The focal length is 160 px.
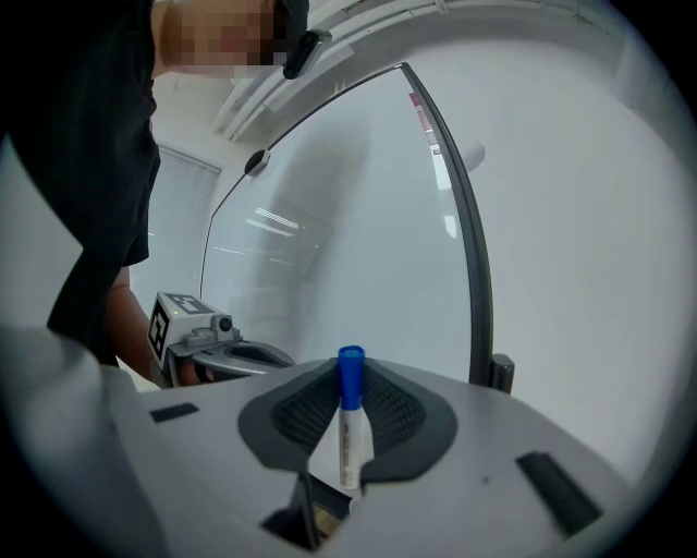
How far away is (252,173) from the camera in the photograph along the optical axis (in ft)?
1.554

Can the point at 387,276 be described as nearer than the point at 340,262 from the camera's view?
Yes

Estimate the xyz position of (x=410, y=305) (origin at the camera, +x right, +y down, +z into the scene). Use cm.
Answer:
(6.4, 2.9, 16.9)

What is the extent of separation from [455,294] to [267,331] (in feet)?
1.106

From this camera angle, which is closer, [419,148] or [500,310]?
[500,310]

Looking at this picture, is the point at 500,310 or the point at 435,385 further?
the point at 500,310

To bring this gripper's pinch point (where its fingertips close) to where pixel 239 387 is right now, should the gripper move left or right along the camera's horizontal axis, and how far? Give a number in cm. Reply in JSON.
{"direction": "left", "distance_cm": 4.0}

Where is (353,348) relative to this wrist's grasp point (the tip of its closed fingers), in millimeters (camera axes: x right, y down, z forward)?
(10, -3, 6)

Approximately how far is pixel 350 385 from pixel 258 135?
2374mm

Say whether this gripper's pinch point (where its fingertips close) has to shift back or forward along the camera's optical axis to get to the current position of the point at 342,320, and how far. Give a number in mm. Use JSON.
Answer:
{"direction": "forward", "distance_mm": 108}

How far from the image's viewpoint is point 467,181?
0.462ft

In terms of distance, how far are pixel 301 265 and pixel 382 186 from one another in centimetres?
17.6

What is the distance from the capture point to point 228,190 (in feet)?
3.994

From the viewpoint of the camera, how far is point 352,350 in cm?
11.1

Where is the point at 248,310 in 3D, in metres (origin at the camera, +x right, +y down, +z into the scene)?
(-0.254, 0.079, 0.373)

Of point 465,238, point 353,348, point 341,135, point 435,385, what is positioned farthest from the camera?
point 341,135

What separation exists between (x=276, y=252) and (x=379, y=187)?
23.6cm

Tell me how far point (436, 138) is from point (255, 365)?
0.330 m

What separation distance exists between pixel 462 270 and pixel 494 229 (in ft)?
0.211

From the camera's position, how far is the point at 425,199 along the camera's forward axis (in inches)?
6.65

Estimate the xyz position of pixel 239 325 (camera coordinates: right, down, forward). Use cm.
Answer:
(-31.3, 13.2, 40.4)

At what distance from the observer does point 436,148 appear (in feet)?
0.534

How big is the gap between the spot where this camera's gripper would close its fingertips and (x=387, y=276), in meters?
0.110

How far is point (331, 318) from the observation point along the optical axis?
22.4cm

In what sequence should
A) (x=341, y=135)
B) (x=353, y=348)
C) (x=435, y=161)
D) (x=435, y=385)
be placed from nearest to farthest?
1. (x=435, y=385)
2. (x=353, y=348)
3. (x=435, y=161)
4. (x=341, y=135)

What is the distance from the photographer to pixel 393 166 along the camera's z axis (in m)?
0.195

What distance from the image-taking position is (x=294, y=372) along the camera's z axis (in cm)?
8.3
